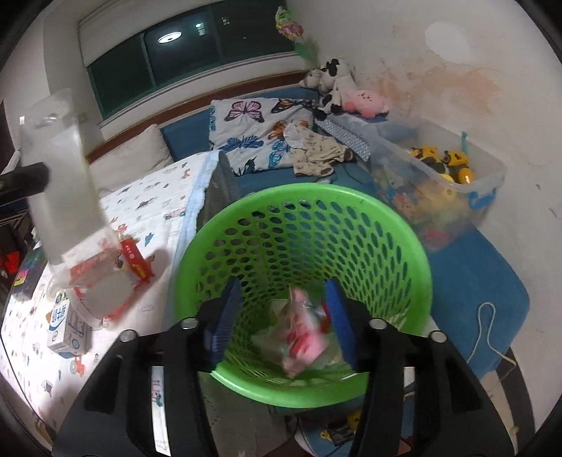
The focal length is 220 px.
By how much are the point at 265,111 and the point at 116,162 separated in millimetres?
929

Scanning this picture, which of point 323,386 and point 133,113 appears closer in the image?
point 323,386

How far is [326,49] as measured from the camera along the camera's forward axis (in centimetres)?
107.4

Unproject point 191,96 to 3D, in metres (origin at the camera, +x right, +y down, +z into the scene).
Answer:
(-0.790, -1.129, 1.518)

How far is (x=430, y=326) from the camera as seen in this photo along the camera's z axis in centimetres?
36.6

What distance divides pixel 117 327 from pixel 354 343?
27.3cm

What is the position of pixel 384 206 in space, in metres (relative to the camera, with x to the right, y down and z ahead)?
(0.129, -0.026, 0.253)

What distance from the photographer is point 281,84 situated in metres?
1.304

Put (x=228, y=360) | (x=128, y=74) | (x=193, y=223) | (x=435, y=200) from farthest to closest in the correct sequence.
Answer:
1. (x=128, y=74)
2. (x=435, y=200)
3. (x=193, y=223)
4. (x=228, y=360)

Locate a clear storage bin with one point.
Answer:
[484,182]

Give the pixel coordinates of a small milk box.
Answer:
(66, 327)

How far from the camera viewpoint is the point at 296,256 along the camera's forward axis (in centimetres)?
37.7

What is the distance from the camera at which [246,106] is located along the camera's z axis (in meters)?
1.033

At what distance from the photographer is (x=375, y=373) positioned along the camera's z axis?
50 mm

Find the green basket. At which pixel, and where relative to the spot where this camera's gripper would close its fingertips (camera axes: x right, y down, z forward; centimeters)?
(404, 246), offset (13.7, -1.4, 9.0)

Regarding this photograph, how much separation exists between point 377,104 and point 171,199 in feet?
3.134

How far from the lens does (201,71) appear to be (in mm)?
1482

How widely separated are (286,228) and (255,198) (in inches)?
2.92

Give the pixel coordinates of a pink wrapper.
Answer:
[301, 337]

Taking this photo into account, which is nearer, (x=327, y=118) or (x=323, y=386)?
(x=323, y=386)

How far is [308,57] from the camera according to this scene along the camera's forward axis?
133.4cm
